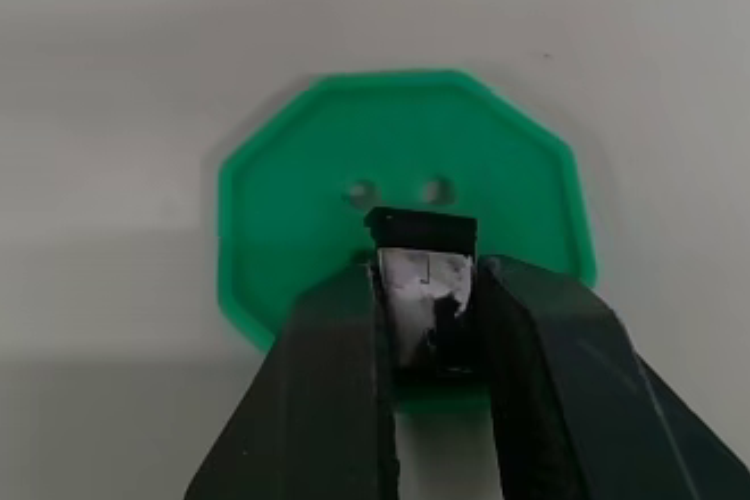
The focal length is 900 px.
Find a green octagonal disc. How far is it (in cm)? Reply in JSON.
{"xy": [301, 203], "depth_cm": 12.0}
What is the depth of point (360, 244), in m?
0.116
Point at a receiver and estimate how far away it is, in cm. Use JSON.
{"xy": [423, 287], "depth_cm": 10.0}
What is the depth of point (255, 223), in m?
0.120
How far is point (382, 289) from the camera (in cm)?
9.9
